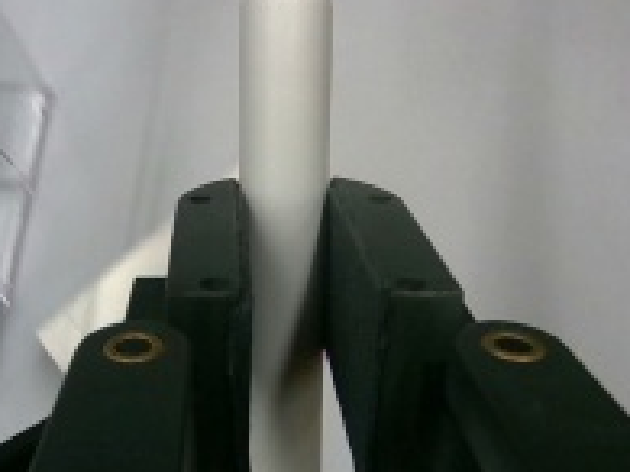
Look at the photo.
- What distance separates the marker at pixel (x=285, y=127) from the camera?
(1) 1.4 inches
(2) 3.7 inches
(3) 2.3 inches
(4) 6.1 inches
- (2) 3.7 inches
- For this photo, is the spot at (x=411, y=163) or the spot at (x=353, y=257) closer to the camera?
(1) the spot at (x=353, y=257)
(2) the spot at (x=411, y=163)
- (1) the spot at (x=353, y=257)
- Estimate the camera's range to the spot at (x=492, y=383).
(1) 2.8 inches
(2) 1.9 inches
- (1) 2.8 inches
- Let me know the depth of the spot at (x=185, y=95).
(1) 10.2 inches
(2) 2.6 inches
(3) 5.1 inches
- (1) 10.2 inches
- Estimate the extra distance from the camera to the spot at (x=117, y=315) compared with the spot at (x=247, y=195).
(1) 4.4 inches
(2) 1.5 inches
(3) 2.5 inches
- (1) 4.4 inches
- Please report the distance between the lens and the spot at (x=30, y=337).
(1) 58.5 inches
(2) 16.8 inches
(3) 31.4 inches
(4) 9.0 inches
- (4) 9.0 inches
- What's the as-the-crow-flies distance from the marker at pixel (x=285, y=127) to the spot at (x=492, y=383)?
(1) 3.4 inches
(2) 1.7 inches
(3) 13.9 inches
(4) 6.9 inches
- (2) 1.7 inches
